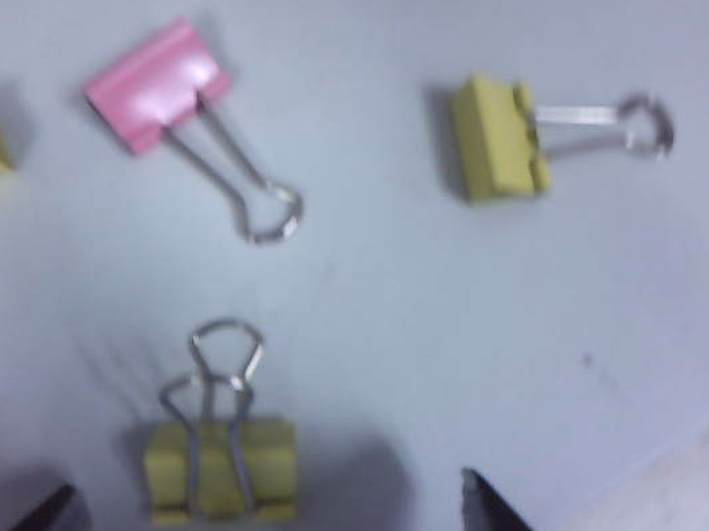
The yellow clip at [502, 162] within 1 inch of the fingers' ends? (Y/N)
N
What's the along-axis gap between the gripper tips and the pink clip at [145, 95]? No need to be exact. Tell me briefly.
Close to 2 inches.
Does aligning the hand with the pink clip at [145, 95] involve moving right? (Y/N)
N
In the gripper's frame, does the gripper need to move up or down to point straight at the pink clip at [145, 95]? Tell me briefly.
It's up.
